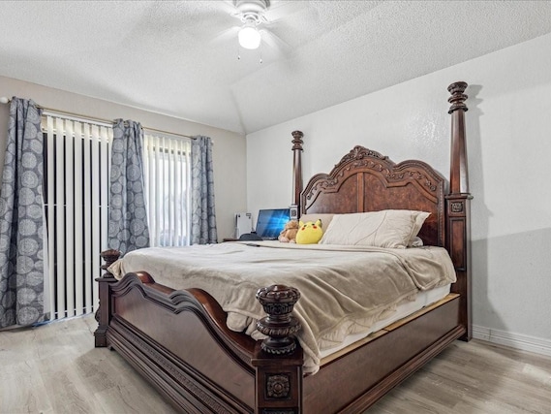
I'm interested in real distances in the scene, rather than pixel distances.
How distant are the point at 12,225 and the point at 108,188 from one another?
898 mm

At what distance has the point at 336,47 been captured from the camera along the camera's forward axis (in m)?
2.51

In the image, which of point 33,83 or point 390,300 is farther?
point 33,83

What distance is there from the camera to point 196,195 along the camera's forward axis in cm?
418

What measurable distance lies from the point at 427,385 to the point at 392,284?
673mm

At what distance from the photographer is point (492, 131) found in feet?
8.10

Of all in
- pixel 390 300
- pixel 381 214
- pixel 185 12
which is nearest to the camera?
pixel 390 300

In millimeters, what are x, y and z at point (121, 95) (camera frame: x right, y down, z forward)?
(-1678, -1217, 3420)

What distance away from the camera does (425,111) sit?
289 centimetres

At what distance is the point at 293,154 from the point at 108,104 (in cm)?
224

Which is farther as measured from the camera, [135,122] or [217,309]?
[135,122]

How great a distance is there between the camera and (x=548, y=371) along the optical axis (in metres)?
1.92

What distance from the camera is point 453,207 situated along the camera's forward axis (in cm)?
255

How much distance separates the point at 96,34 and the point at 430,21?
246 centimetres

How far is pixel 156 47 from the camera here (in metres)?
2.54

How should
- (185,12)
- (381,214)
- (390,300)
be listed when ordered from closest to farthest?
(390,300), (185,12), (381,214)

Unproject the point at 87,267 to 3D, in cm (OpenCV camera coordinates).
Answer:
(-201, 65, 338)

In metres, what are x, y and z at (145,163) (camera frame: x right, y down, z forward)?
(-1.60, -0.54, 3.86)

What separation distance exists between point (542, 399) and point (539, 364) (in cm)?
55

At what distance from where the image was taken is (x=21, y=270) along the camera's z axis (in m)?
2.89

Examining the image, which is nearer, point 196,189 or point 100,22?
point 100,22

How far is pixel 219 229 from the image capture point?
4.57 m

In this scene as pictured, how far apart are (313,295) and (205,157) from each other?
3.40m
